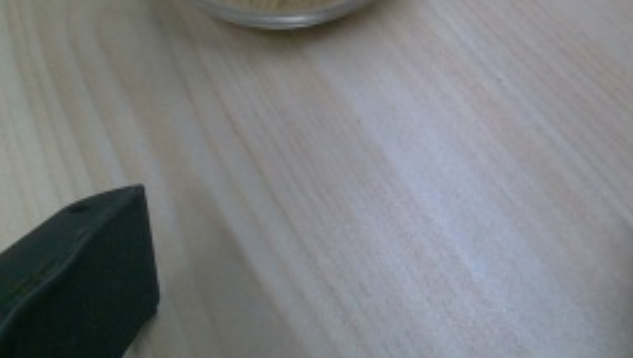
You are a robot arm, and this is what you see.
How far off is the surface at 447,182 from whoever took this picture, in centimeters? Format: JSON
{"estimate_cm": 14.3}
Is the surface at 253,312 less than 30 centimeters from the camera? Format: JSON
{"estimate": true}
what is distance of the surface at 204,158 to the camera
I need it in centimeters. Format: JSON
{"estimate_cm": 15.2}
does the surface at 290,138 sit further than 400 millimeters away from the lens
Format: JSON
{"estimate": false}
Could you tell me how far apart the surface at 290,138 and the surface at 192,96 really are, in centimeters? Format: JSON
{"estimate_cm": 3.3}
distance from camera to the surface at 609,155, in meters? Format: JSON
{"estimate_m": 0.143}
